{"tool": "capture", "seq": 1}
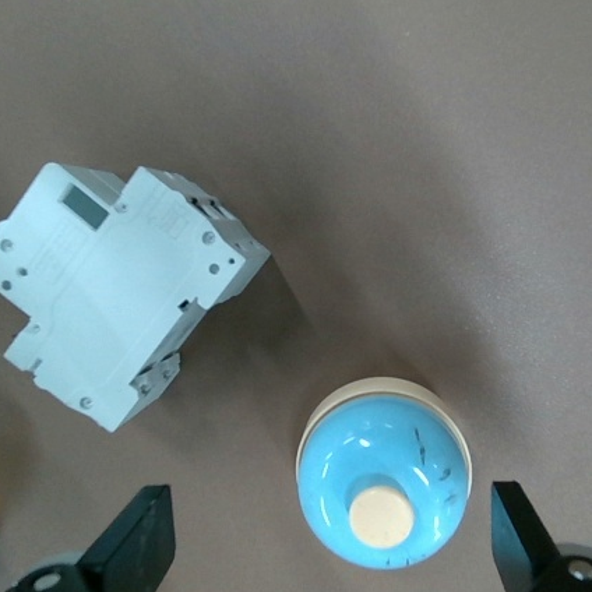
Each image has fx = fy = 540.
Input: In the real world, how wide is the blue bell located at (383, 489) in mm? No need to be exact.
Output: 57
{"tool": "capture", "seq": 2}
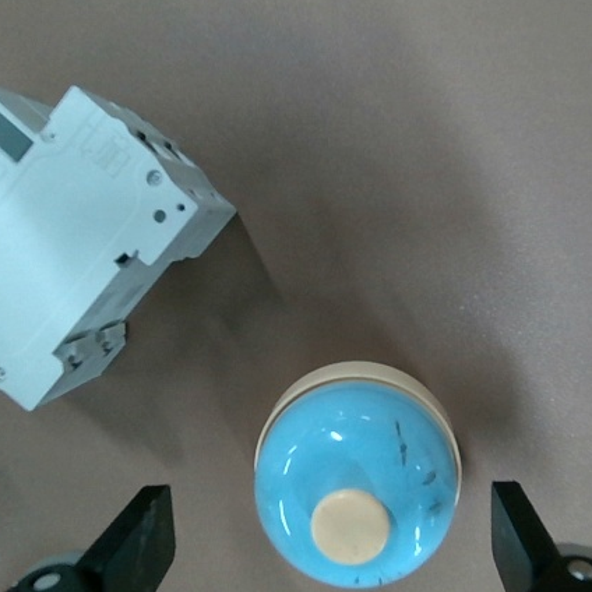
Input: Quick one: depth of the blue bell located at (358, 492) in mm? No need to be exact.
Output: 134
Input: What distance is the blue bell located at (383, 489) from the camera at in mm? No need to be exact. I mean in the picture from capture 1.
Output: 163
